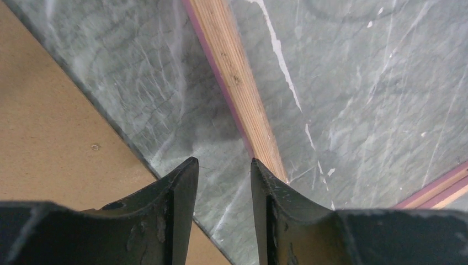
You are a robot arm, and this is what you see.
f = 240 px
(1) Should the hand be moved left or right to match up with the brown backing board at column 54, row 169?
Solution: Going by the photo, left.
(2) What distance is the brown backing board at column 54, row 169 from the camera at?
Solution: The camera is 13.0 cm from the brown backing board at column 54, row 169.
